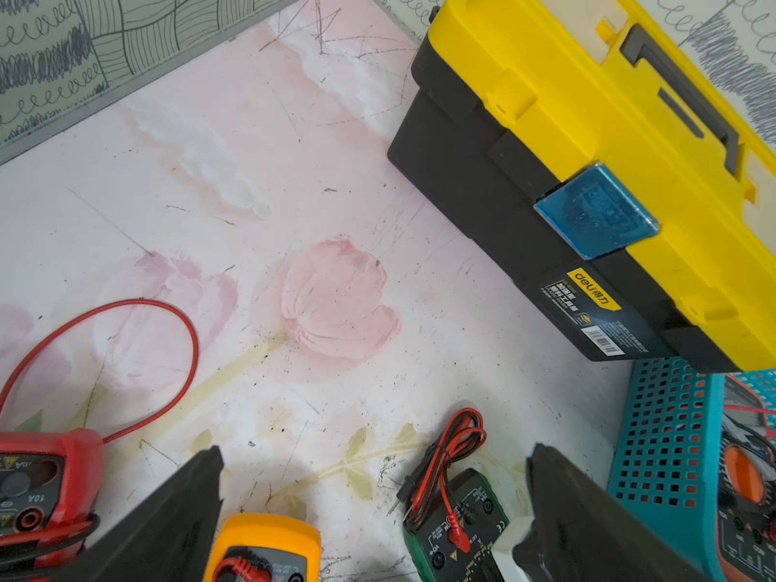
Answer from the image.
If the robot kept only the left half of the image, would the orange-yellow multimeter near [268, 548] still be visible? Answer in JSON.
Answer:
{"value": "yes"}
Looking at a transparency of this image from the side where it reads correctly, is the yellow-lidded black toolbox near [572, 142] to the right or left? Answer in JSON.
Answer:
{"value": "right"}
